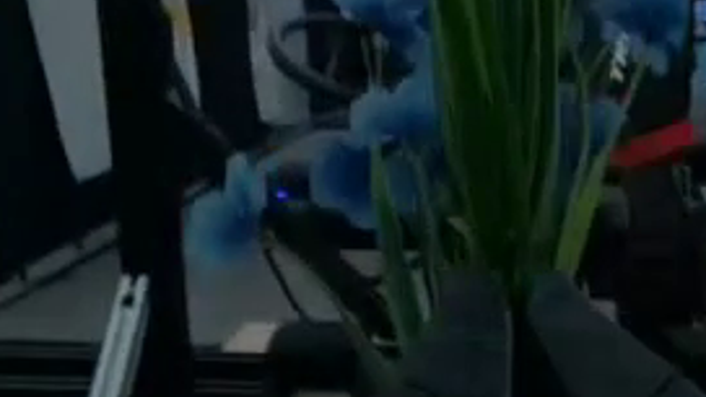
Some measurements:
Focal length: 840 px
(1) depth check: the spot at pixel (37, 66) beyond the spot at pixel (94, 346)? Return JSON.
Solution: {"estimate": true}
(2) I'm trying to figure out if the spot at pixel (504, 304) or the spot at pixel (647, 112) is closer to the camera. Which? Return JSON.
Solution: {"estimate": "spot at pixel (504, 304)"}
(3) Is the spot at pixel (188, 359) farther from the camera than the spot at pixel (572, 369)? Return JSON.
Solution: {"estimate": true}
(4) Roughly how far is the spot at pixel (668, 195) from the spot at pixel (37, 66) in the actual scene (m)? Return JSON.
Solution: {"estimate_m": 3.636}
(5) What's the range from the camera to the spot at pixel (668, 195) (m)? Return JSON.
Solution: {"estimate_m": 0.538}
